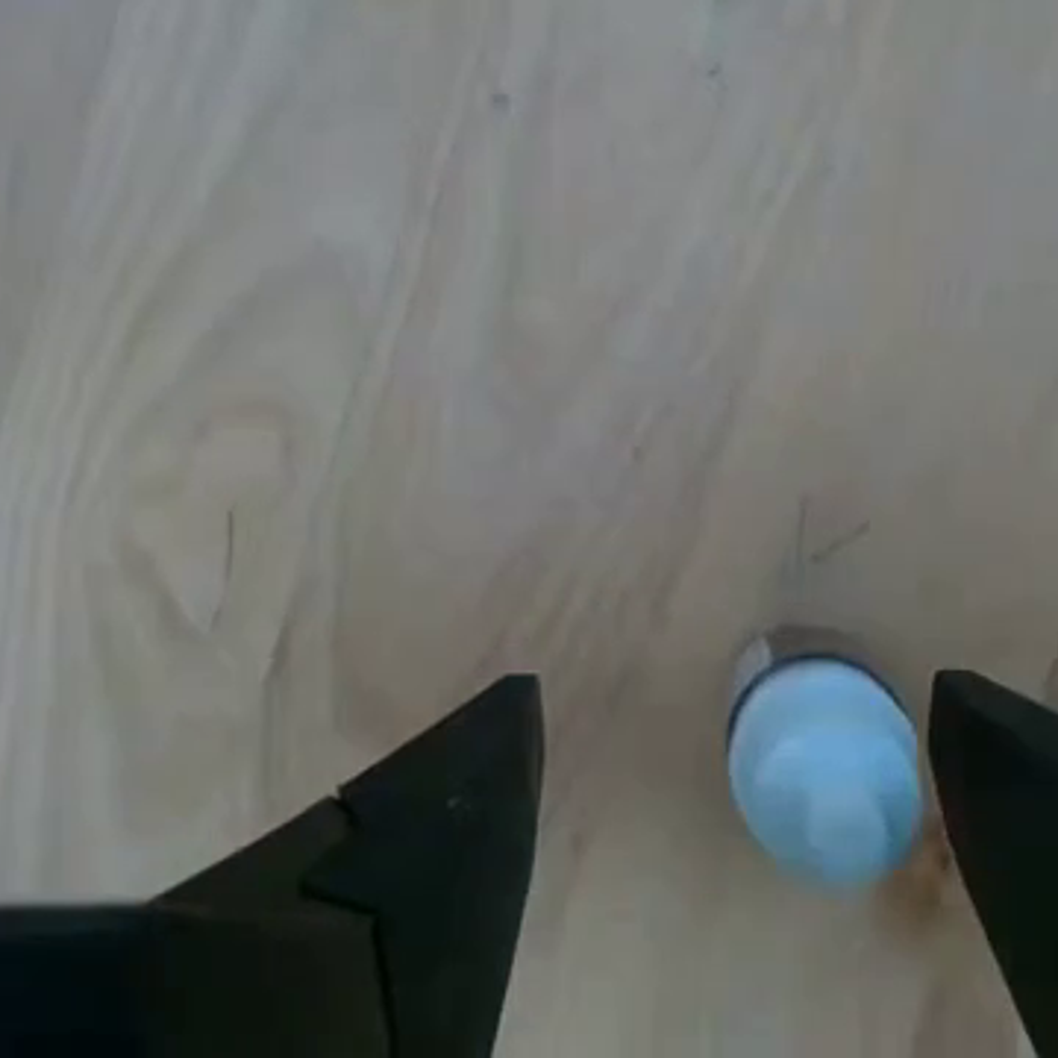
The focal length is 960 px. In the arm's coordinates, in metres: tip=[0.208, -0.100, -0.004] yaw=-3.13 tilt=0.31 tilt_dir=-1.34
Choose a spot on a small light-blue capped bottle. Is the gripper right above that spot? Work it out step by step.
Small light-blue capped bottle: at (821, 765)
Going straight down, the gripper lands at: (730, 704)
Error right in the picture ≈ 0.007 m
Error up in the picture ≈ 0.001 m
Picture right, in the arm's axes = (cos(yaw), sin(yaw)) = (cos(-3.13), sin(-3.13)) = (-1.000, -0.012)
Picture up, in the arm's axes = (-sin(yaw), cos(yaw)) = (0.012, -1.000)
Move = error right × picture right + error up × picture up = 0.007 × (-1.000, -0.012) + 0.001 × (0.012, -1.000) = (-0.007, -0.001) m
New position = tip + move = (0.208, -0.100) + (-0.007, -0.001) = (0.201, -0.101) m
Length of the move = √((-0.007)² + (-0.001)²) = 0.007 m
Lined up (within 0.02 m)? 0.007 < 0.02, so yes
